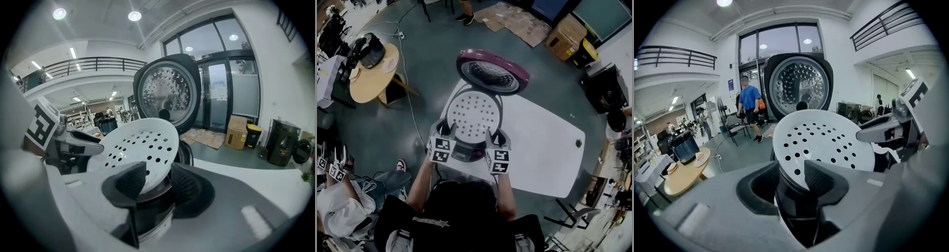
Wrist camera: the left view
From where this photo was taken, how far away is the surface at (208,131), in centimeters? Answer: ~232.6 centimeters
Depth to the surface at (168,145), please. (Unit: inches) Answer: ~5.4 inches
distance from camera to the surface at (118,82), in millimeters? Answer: ~2789 millimeters
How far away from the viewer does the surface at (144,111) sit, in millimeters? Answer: ~316 millimeters
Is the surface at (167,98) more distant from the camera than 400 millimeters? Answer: No
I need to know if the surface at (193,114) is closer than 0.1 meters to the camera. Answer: No
